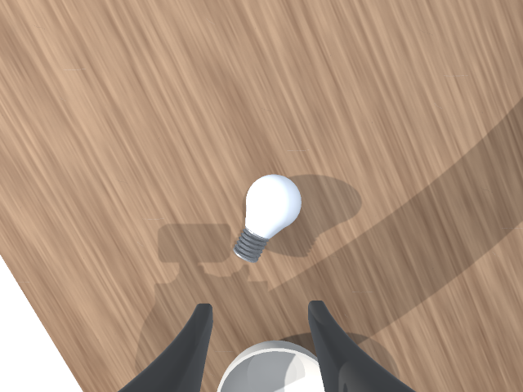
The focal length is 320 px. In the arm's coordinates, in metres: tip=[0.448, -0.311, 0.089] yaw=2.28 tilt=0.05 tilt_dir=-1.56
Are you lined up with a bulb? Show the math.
Bulb: at (267, 214)
Going straight down, the gripper lands at: (265, 219)
Gap right in the picture ≈ 0.002 m
Gap up in the picture ≈ 0.004 m
Picture right, in the arm's axes = (cos(yaw), sin(yaw)) = (cos(2.28), sin(2.28)) = (-0.651, 0.759)
Picture up, in the arm's axes = (-sin(yaw), cos(yaw)) = (-0.759, -0.651)
Move = gap right × picture right + gap up × picture up = 0.002 × (-0.651, 0.759) + 0.004 × (-0.759, -0.651) = (-0.004, -0.001) m
Goal = tip + move = (0.448, -0.311) + (-0.004, -0.001) = (0.444, -0.312) m
Distance to move = √((-0.004)² + (-0.001)²) = 0.004 m
Lined up (within 0.02 m)? 0.004 < 0.02, so yes
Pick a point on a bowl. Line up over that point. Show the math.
Bowl: at (273, 370)
Going straight down, the gripper lands at: (265, 219)
Gap right in the picture ≈ 0.004 m
Gap up in the picture ≈ -0.170 m
Picture right, in the arm's axes = (cos(yaw), sin(yaw)) = (cos(2.28), sin(2.28)) = (-0.651, 0.759)
Picture up, in the arm's axes = (-sin(yaw), cos(yaw)) = (-0.759, -0.651)
Move = gap right × picture right + gap up × picture up = 0.004 × (-0.651, 0.759) + (-0.170) × (-0.759, -0.651) = (0.126, 0.114) m
Goal = tip + move = (0.448, -0.311) + (0.126, 0.114) = (0.574, -0.197) m
Distance to move = √(0.126² + 0.114²) = 0.170 m
Lined up to begin with (within 0.02 m)? 0.170 ≥ 0.02, so no
